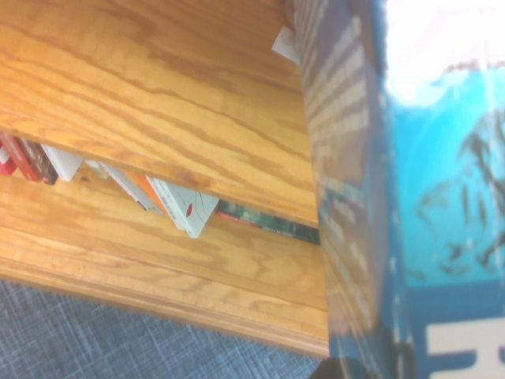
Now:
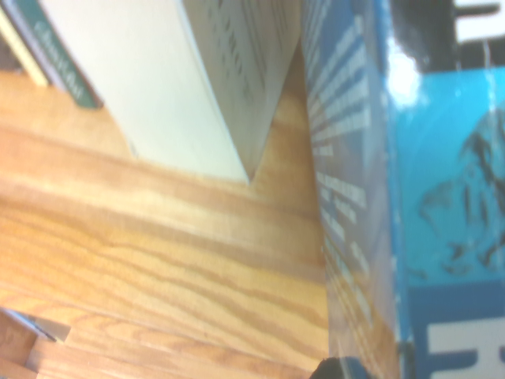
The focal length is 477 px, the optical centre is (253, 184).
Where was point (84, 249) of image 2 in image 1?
out of view
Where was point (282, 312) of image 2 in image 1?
[173, 129]
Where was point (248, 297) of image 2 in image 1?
[144, 115]
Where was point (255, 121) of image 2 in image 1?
out of view
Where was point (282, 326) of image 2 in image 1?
[173, 139]
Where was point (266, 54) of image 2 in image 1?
out of view
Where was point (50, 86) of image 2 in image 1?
out of view
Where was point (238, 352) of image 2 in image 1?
[134, 154]
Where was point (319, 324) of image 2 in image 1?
[205, 141]
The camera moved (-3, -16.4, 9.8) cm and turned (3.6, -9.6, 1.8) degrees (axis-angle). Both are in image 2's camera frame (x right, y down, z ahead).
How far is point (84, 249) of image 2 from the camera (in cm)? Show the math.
In image 1: out of view, so can't triangulate
Depth ≈ 50.0 cm
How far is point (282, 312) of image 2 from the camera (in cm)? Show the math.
In image 1: (173, 129)
Lens distortion: small
Corrected for the turn = (173, 129) rotated by (-3.6, 9.6, -1.8) degrees = (253, 161)
Parallax in y = 161 − 312 = -151 px
Pixels from centre = 161 − 184 = -23 px
Depth = (focal length × move down − pixels from centre × move ahead) ÷ parallax = (477 × (-16.4) − (-23) × 9.8) ÷ (-151) = (-7822.8 − (-225.4)) ÷ (-151) = -7597.4 ÷ (-151) = 50.3 cm
